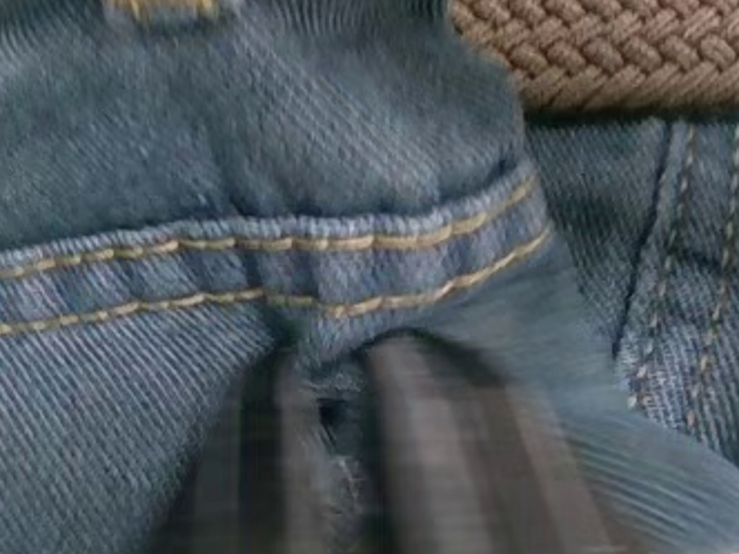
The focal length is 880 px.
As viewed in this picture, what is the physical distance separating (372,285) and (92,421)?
34 mm

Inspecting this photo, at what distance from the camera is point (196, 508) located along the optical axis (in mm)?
67

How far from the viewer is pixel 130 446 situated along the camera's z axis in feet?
0.308

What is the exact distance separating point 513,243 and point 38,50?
56mm

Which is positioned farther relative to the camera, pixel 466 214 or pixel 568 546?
pixel 466 214

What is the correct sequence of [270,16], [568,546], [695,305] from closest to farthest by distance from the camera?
1. [568,546]
2. [270,16]
3. [695,305]

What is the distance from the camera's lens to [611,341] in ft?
0.419

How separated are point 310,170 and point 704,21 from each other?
9.0cm

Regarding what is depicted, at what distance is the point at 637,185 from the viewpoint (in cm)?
14.5

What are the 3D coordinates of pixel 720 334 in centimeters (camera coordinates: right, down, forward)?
(5.0, 0.8, 12.9)

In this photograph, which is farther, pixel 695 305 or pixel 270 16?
pixel 695 305

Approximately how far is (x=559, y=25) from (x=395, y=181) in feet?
0.235

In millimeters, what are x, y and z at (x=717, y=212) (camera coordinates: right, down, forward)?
(54, -10, 142)

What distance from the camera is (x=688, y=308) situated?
132 millimetres

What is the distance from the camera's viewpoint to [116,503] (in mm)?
94

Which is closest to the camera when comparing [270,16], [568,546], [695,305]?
[568,546]

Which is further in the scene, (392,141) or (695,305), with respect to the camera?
(695,305)

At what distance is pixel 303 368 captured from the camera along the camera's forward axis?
8.9 cm

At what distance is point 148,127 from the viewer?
0.089 meters

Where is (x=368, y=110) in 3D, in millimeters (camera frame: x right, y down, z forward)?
(0, -17, 90)

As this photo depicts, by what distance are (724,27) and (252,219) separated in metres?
0.096

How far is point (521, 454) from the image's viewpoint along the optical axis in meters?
0.070

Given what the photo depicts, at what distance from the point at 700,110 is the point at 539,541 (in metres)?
0.110
